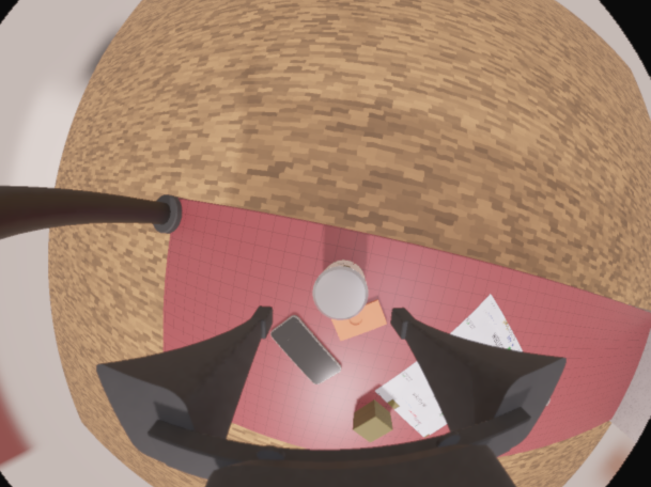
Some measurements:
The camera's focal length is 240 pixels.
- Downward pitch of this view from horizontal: 83°
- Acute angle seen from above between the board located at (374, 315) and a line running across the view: 23°
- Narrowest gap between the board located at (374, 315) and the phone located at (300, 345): 3.4 centimetres
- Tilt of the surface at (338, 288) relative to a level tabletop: 0°
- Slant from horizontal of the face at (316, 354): 0°
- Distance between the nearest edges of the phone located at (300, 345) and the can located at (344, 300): 7.0 centimetres
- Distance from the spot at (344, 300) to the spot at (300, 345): 17.6 centimetres
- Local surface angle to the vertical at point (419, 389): 90°
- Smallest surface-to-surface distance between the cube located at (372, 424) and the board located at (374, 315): 15.8 centimetres
